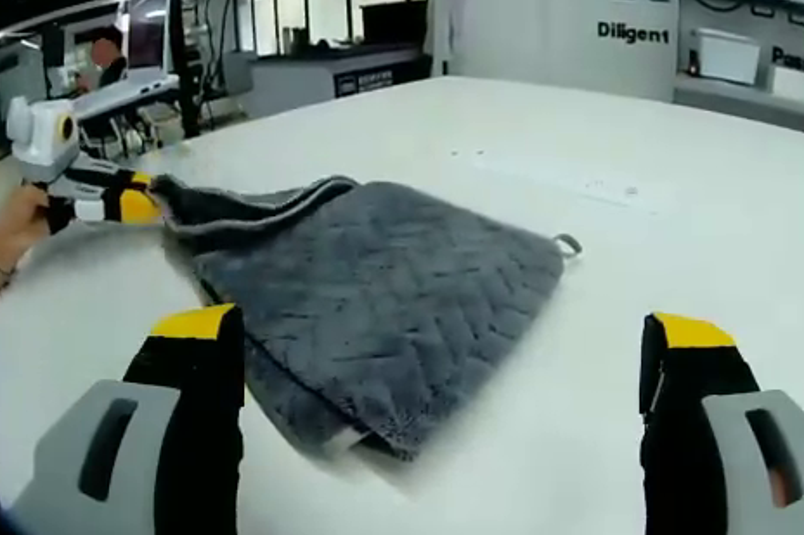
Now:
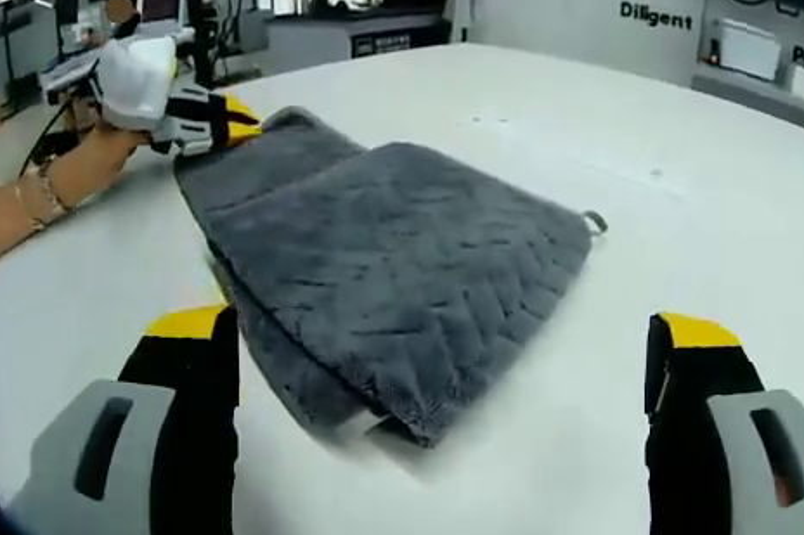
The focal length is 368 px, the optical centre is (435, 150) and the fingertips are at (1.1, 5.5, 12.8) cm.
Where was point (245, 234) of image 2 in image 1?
[235, 273]
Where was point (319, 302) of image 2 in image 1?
[304, 332]
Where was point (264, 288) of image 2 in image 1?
[254, 321]
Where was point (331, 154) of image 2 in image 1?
[315, 196]
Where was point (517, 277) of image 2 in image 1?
[486, 302]
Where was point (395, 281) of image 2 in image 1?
[374, 310]
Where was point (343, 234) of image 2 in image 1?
[325, 270]
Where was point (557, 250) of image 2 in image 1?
[526, 274]
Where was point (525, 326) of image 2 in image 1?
[496, 346]
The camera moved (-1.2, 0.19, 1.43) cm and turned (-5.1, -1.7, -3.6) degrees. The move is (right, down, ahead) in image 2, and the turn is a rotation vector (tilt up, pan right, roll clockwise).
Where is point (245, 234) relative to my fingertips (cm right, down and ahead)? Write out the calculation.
Same point in image 1: (235, 273)
Lens distortion: too large to triangulate
Estimated depth ≈ 18.4 cm
Right of the camera ≈ -10.8 cm
Down from the camera ≈ 4.8 cm
From the fingertips = (right, down, depth) − fingertips = (-10.8, 4.8, 18.4) − (1.1, 5.5, 12.8) = (-11.9, -0.7, 5.6) cm
Between the fingers? no
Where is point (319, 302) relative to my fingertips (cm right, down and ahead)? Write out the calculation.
Same point in image 1: (304, 332)
Lens distortion: too large to triangulate
Estimated depth ≈ 14.8 cm
Right of the camera ≈ -5.1 cm
Down from the camera ≈ 6.8 cm
From the fingertips = (right, down, depth) − fingertips = (-5.1, 6.8, 14.8) − (1.1, 5.5, 12.8) = (-6.2, 1.3, 2.0) cm
Between the fingers? no
